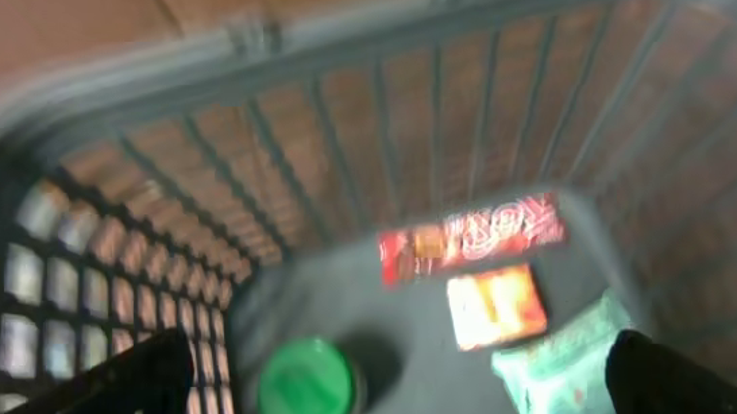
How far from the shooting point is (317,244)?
0.414 metres

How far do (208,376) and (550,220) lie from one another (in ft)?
1.056

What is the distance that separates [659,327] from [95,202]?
0.424 meters

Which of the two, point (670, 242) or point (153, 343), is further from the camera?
point (670, 242)

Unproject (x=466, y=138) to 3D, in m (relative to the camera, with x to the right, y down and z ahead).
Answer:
(0.074, -0.052, 0.327)

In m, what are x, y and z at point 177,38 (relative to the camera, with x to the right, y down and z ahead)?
(-0.090, -0.080, 0.210)

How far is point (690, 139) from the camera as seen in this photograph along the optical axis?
0.272 meters

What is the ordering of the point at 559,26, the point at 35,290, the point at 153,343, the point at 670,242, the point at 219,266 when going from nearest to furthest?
1. the point at 153,343
2. the point at 35,290
3. the point at 559,26
4. the point at 670,242
5. the point at 219,266

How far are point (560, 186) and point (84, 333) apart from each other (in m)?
0.389

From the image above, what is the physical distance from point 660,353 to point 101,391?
0.318ft

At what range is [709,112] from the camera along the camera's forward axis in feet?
0.828

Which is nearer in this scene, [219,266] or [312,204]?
[312,204]

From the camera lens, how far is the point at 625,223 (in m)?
0.363

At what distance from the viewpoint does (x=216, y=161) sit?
0.274 meters

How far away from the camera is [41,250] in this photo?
0.232 m

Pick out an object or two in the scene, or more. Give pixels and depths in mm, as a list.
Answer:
- red packet [470,236]: 402 mm
- grey basket [365,38]: 224 mm
- pale green bag [554,376]: 332 mm
- orange packet [497,308]: 360 mm
- green round lid [307,386]: 304 mm

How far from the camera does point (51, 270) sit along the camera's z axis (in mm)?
236

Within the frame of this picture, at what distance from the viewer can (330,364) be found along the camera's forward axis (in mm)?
308
